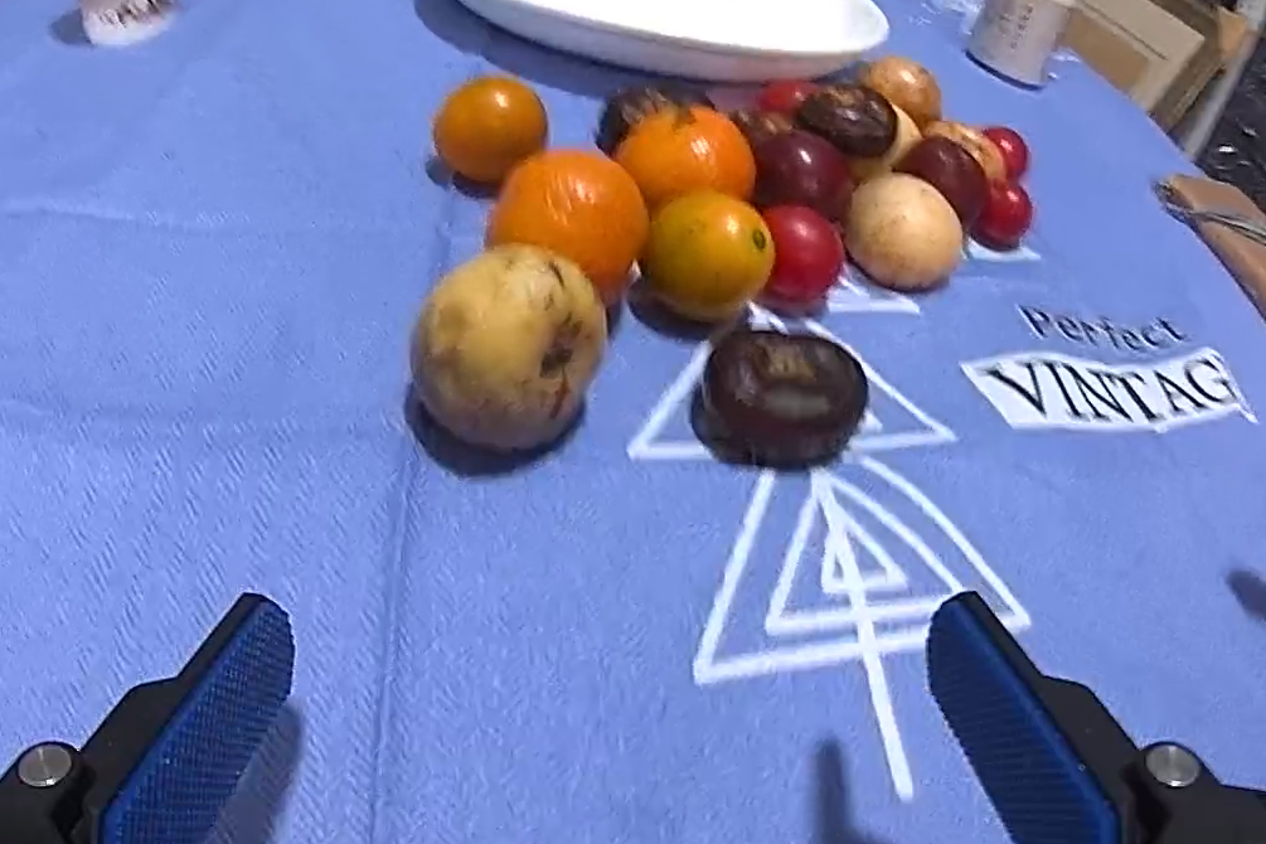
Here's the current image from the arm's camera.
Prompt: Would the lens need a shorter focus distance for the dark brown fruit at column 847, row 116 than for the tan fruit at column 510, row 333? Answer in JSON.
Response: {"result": "no"}

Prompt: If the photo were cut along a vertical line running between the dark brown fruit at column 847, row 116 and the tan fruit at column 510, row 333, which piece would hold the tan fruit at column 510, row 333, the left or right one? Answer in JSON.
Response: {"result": "left"}

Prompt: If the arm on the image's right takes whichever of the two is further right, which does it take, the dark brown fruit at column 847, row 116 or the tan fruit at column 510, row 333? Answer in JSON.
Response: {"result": "the dark brown fruit"}

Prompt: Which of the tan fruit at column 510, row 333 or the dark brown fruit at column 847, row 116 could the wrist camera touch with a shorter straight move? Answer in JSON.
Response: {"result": "the tan fruit"}

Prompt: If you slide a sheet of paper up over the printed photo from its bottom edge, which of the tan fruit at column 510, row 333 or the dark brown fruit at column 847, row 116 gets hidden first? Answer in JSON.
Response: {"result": "the tan fruit"}

